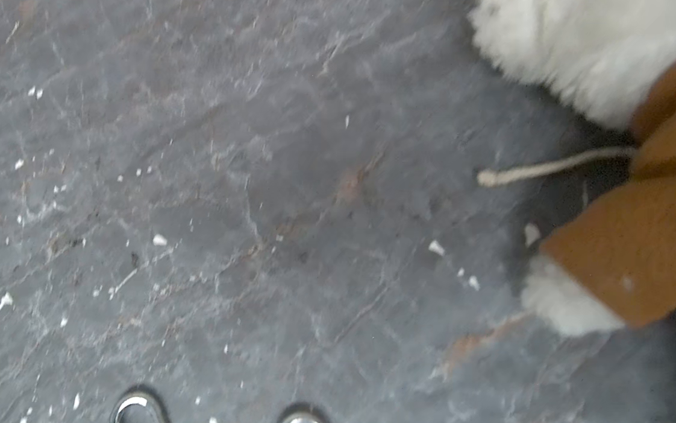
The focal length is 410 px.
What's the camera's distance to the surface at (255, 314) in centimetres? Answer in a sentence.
The surface at (255, 314) lies at roughly 22.6 centimetres from the camera.
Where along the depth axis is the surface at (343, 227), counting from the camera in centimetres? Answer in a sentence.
The z-distance from the camera to the surface at (343, 227) is 24.2 centimetres.
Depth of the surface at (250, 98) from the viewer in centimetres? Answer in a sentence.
The surface at (250, 98) lies at roughly 26.0 centimetres from the camera.
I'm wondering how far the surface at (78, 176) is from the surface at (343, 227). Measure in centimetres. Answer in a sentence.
The surface at (78, 176) lies at a distance from the surface at (343, 227) of about 17.8 centimetres.
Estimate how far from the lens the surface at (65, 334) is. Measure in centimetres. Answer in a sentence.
Seen from the camera, the surface at (65, 334) lies at a depth of 21.6 centimetres.
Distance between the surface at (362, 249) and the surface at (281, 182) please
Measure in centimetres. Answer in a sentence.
The straight-line distance between the surface at (362, 249) and the surface at (281, 182) is 6.1 centimetres.
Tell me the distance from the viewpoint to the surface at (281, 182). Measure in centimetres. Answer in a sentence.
The camera's distance to the surface at (281, 182) comes out to 24.7 centimetres.
